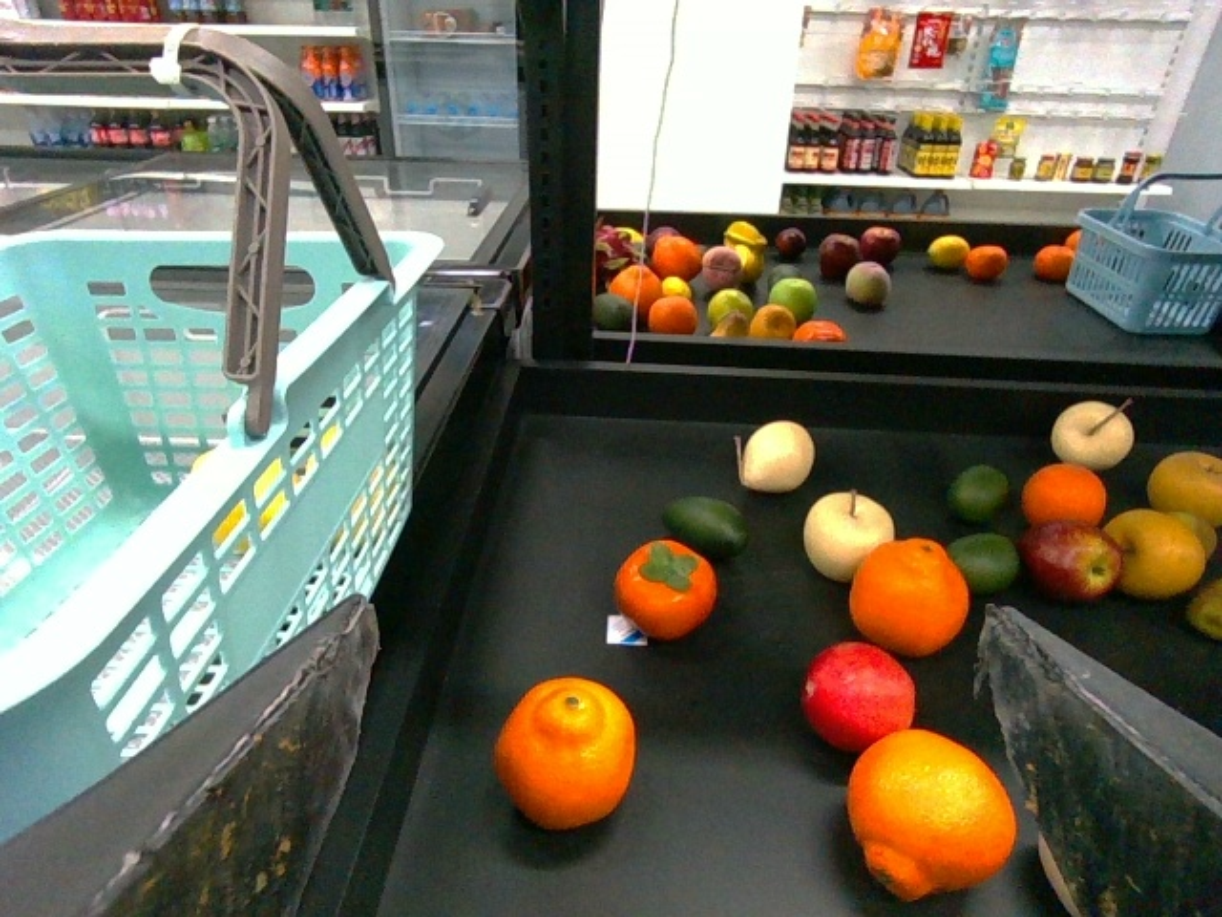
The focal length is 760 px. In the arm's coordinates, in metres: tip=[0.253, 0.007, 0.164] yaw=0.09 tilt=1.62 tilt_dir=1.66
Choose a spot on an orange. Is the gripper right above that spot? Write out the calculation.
Orange: at (934, 812)
Going straight down, the gripper lands: below the image
Error right in the image ≈ 0.189 m
Error up in the image ≈ 0.213 m
Image right, in the arm's axes = (cos(yaw), sin(yaw)) = (cos(0.09), sin(0.09)) = (0.996, 0.090)
Image up, in the arm's axes = (-sin(yaw), cos(yaw)) = (-0.090, 0.996)
Move = error right * image right + error up * image up = 0.189 * (0.996, 0.090) + 0.213 * (-0.090, 0.996) = (0.169, 0.229) m
Goal = tip + move = (0.253, 0.007) + (0.169, 0.229) = (0.422, 0.236) m
Length of the move = sqrt(0.169^2 + 0.229^2) = 0.285 m
Lined up (within 0.02 m)? 0.285 >= 0.02, so no
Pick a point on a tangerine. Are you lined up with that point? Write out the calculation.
Tangerine: at (568, 751)
Going straight down, the gripper lands: below the image
Error right in the image ≈ -0.023 m
Error up in the image ≈ 0.252 m
Image right, in the arm's axes = (cos(yaw), sin(yaw)) = (cos(0.09), sin(0.09)) = (0.996, 0.090)
Image up, in the arm's axes = (-sin(yaw), cos(yaw)) = (-0.090, 0.996)
Move = error right * image right + error up * image up = -0.023 * (0.996, 0.090) + 0.252 * (-0.090, 0.996) = (-0.046, 0.249) m
Goal = tip + move = (0.253, 0.007) + (-0.046, 0.249) = (0.207, 0.256) m
Length of the move = sqrt((-0.046)^2 + 0.249^2) = 0.253 m
Lined up (within 0.02 m)? 0.253 >= 0.02, so no
